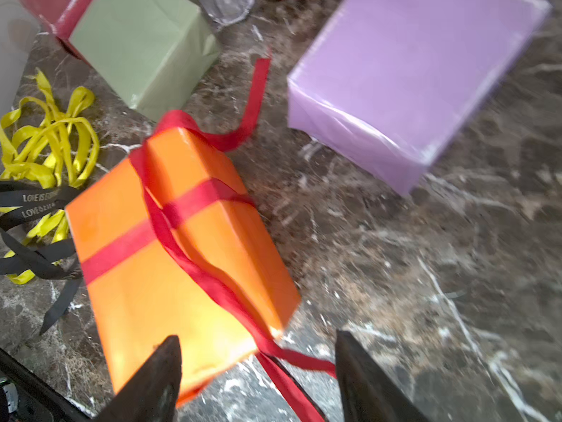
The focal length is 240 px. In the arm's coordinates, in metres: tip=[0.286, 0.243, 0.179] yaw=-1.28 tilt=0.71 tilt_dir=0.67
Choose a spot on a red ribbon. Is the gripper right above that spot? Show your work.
Red ribbon: at (176, 211)
Going straight down, the gripper lands at: (307, 291)
Gap right in the picture: about -0.084 m
Gap up in the picture: about 0.065 m
Picture right, in the arm's axes = (cos(yaw), sin(yaw)) = (cos(-1.28), sin(-1.28)) = (0.287, -0.958)
Picture up, in the arm's axes = (-sin(yaw), cos(yaw)) = (0.958, 0.287)
Move = gap right * picture right + gap up * picture up = -0.084 * (0.287, -0.958) + 0.065 * (0.958, 0.287) = (0.038, 0.099) m
Goal = tip + move = (0.286, 0.243) + (0.038, 0.099) = (0.324, 0.342) m
Distance to move = sqrt(0.038^2 + 0.099^2) = 0.106 m
Lined up (within 0.02 m)? 0.106 >= 0.02, so no
